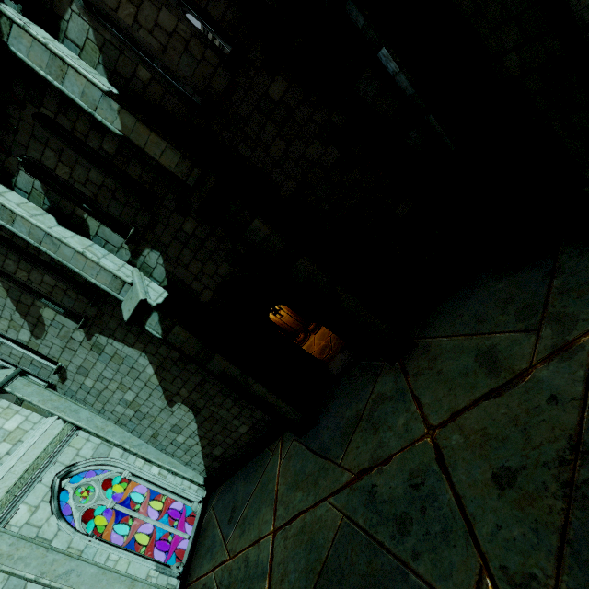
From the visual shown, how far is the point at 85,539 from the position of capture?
24.6 feet

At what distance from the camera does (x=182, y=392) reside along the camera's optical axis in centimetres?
864

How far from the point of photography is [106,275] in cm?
674

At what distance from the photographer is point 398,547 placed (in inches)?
164

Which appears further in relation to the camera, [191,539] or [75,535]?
[191,539]

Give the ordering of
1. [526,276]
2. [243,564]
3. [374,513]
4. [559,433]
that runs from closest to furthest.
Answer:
[559,433]
[374,513]
[526,276]
[243,564]

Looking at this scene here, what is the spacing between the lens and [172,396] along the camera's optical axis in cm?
873

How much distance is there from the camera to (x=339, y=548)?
16.1 feet

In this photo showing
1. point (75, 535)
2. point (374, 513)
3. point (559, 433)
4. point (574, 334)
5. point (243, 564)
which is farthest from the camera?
point (75, 535)

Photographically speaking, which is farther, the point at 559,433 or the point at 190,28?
the point at 190,28

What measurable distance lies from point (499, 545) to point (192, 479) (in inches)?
366

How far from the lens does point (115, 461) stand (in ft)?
29.8

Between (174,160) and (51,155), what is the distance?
280 centimetres

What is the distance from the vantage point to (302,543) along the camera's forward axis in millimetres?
5590

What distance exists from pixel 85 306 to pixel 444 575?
351 inches

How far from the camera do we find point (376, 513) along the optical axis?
472 centimetres

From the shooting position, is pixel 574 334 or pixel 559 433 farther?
pixel 574 334

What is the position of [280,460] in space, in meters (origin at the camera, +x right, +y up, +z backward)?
(-0.38, -4.44, -7.87)

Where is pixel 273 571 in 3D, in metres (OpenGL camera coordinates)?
(-0.40, -5.40, -5.73)

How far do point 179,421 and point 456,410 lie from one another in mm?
7898

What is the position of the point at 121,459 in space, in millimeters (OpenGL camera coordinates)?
(-5370, -5140, -9164)

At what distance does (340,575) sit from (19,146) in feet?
32.3

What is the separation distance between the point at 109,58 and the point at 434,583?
9.41 metres
